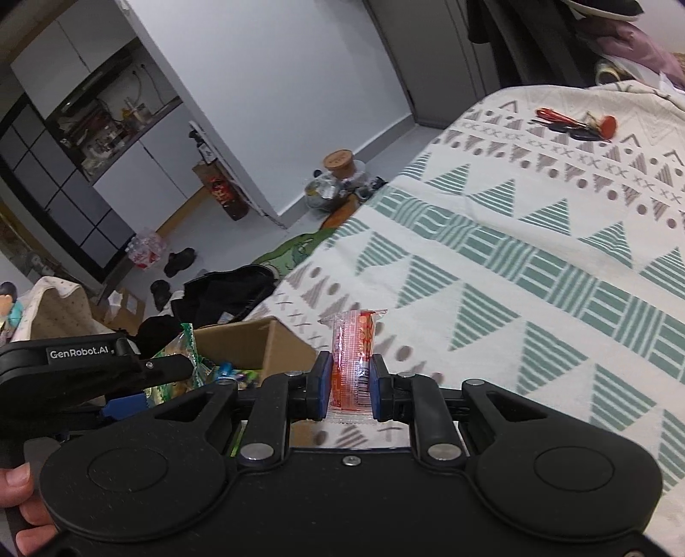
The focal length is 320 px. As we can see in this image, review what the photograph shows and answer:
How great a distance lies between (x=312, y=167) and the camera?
136.9 centimetres

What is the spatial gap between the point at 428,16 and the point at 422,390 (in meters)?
1.428

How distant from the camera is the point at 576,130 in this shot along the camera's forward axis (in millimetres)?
376

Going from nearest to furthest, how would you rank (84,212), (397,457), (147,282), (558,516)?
(558,516)
(397,457)
(147,282)
(84,212)

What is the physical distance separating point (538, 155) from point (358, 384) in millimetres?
438

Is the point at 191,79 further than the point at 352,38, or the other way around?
the point at 352,38

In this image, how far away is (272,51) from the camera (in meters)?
1.009

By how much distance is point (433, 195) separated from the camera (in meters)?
0.431

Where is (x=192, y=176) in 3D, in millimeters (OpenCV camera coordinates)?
(-1196, -788, 2099)

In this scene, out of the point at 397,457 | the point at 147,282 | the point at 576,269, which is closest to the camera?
the point at 397,457

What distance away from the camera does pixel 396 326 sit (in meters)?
0.334

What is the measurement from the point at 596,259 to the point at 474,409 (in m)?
0.290

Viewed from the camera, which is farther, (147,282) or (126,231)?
(126,231)

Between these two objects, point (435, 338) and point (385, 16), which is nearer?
point (435, 338)

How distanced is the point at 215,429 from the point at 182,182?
248.1cm

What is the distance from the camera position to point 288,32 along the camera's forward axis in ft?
3.264

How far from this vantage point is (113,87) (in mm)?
1695

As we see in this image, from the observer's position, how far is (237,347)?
34.2 centimetres

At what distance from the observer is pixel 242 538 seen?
1.33 inches

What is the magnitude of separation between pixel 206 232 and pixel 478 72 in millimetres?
1680

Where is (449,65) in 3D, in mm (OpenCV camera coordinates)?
(420, -922, 1093)

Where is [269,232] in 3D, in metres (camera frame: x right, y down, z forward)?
(-0.389, -0.231, 1.467)

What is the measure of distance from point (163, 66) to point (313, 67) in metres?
0.632
